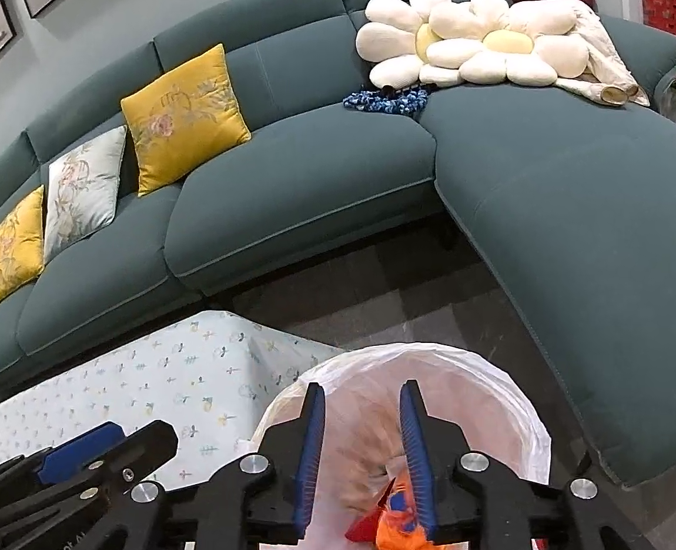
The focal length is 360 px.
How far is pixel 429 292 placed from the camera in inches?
38.16

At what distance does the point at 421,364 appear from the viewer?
32.3cm

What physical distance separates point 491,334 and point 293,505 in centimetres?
84.6

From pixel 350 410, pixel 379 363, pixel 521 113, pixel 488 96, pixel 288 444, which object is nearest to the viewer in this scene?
pixel 288 444

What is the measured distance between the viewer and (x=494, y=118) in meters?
0.727

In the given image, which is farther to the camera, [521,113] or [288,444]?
[521,113]

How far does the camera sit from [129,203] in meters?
1.053

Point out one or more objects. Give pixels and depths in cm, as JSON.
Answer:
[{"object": "thin white liner", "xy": [511, 410], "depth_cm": 25.7}]

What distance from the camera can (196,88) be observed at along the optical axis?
991mm

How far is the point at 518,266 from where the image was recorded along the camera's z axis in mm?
503

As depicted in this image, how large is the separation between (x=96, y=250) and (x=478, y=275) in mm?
1112

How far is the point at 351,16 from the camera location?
1091 mm

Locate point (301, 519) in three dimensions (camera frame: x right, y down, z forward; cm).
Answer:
(-0.9, 5.3, 6.7)

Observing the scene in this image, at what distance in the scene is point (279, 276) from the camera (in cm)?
117.7

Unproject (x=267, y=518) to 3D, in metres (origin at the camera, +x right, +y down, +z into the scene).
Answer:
(-0.016, 0.052, 0.065)

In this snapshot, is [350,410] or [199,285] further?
[199,285]

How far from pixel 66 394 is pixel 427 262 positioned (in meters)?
0.955

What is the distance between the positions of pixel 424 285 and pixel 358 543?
73.1 centimetres
